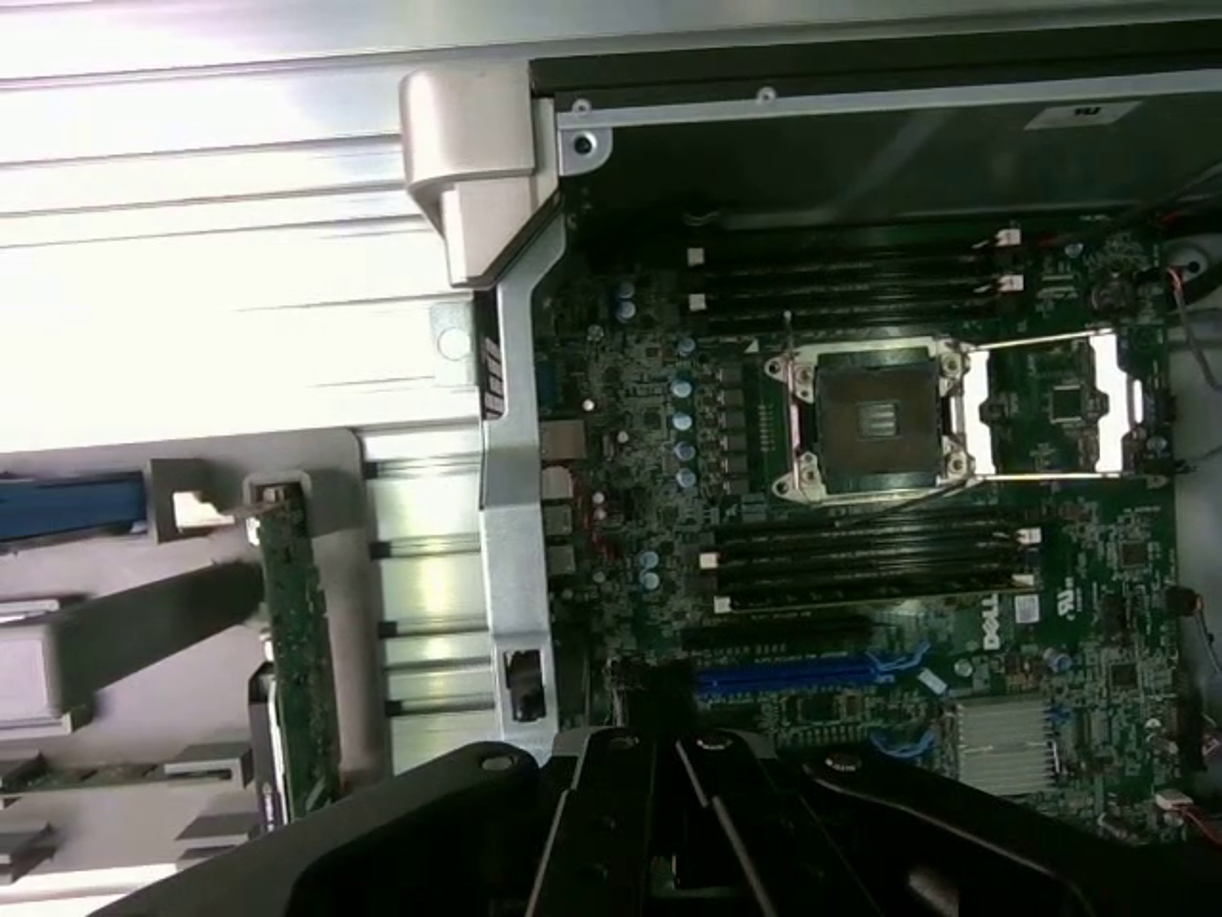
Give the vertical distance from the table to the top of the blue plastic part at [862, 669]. 1.8 centimetres.
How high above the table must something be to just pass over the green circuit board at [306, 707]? 7.5 centimetres.
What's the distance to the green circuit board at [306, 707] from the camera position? 31.4 centimetres.
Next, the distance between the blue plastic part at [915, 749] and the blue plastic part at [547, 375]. 24.7 centimetres.
